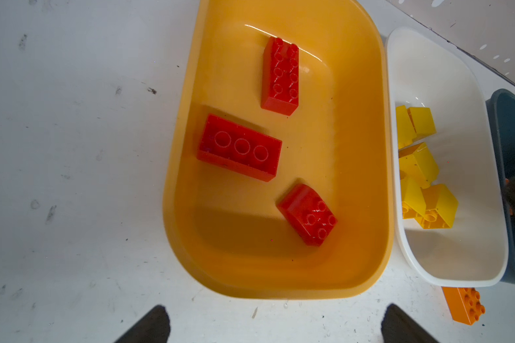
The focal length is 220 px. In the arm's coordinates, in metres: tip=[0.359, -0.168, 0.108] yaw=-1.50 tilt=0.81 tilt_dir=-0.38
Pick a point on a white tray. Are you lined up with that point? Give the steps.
White tray: at (458, 256)
Spot straight below the gripper: (252, 299)
Error right in the image ≈ 0.264 m
Error up in the image ≈ 0.014 m
Image right, in the arm's axes = (cos(yaw), sin(yaw)) = (cos(-1.50), sin(-1.50)) = (0.071, -0.997)
Image up, in the arm's axes = (-sin(yaw), cos(yaw)) = (0.997, 0.071)
Move = error right × image right + error up × image up = 0.264 × (0.071, -0.997) + 0.014 × (0.997, 0.071) = (0.033, -0.262) m
Target = tip + move = (0.359, -0.168) + (0.033, -0.262) = (0.392, -0.430) m
Length of the move = √(0.033² + (-0.262)²) = 0.264 m
Lined up (within 0.02 m)? 0.264 ≥ 0.02, so no
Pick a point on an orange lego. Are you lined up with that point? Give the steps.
Orange lego: at (467, 308)
Spot straight below the gripper: (252, 299)
Error right in the image ≈ 0.280 m
Error up in the image ≈ -0.041 m
Image right, in the arm's axes = (cos(yaw), sin(yaw)) = (cos(-1.50), sin(-1.50)) = (0.071, -0.997)
Image up, in the arm's axes = (-sin(yaw), cos(yaw)) = (0.997, 0.071)
Move = error right × image right + error up × image up = 0.280 × (0.071, -0.997) + (-0.041) × (0.997, 0.071) = (-0.021, -0.282) m
Target = tip + move = (0.359, -0.168) + (-0.021, -0.282) = (0.338, -0.450) m
Length of the move = √((-0.021)² + (-0.282)²) = 0.283 m
Lined up (within 0.02 m)? 0.283 ≥ 0.02, so no
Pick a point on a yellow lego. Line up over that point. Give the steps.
Yellow lego: at (418, 166)
Spot straight below the gripper: (252, 299)
Error right in the image ≈ 0.202 m
Error up in the image ≈ 0.108 m
Image right, in the arm's axes = (cos(yaw), sin(yaw)) = (cos(-1.50), sin(-1.50)) = (0.071, -0.997)
Image up, in the arm's axes = (-sin(yaw), cos(yaw)) = (0.997, 0.071)
Move = error right × image right + error up × image up = 0.202 × (0.071, -0.997) + 0.108 × (0.997, 0.071) = (0.122, -0.194) m
Target = tip + move = (0.359, -0.168) + (0.122, -0.194) = (0.481, -0.362) m
Length of the move = √(0.122² + (-0.194)²) = 0.229 m
Lined up to begin with (within 0.02 m)? 0.229 ≥ 0.02, so no
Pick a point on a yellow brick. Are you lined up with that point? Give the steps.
Yellow brick: at (421, 116)
Spot straight below the gripper: (252, 299)
Error right in the image ≈ 0.216 m
Error up in the image ≈ 0.167 m
Image right, in the arm's axes = (cos(yaw), sin(yaw)) = (cos(-1.50), sin(-1.50)) = (0.071, -0.997)
Image up, in the arm's axes = (-sin(yaw), cos(yaw)) = (0.997, 0.071)
Move = error right × image right + error up × image up = 0.216 × (0.071, -0.997) + 0.167 × (0.997, 0.071) = (0.182, -0.203) m
Target = tip + move = (0.359, -0.168) + (0.182, -0.203) = (0.541, -0.371) m
Length of the move = √(0.182² + (-0.203)²) = 0.273 m
Lined up (within 0.02 m)? 0.273 ≥ 0.02, so no
